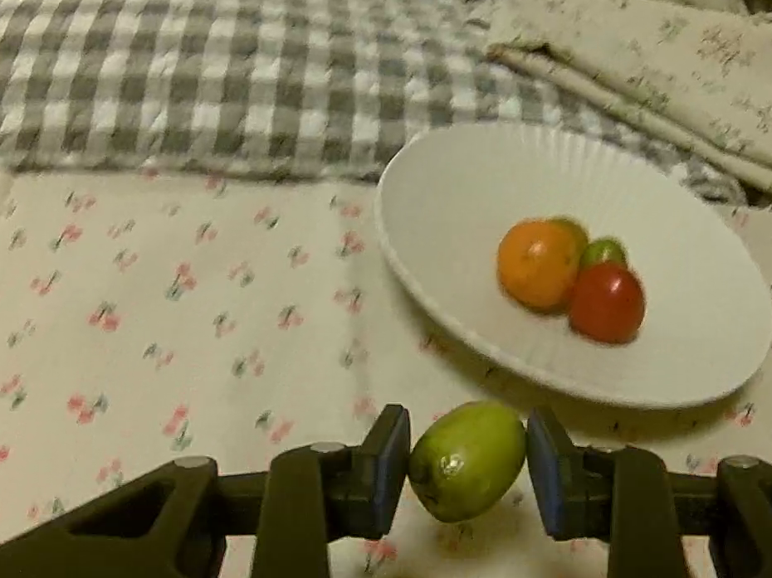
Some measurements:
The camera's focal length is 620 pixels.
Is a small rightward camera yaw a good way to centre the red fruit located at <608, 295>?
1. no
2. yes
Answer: 2. yes
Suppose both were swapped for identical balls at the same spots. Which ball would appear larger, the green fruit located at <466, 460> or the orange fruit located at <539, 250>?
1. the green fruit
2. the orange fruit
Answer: 1. the green fruit
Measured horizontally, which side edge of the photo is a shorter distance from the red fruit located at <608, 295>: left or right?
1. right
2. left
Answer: 1. right
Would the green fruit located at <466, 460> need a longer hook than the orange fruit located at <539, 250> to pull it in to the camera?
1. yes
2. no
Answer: 2. no
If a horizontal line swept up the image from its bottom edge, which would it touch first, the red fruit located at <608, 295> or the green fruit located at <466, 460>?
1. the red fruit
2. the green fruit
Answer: 2. the green fruit
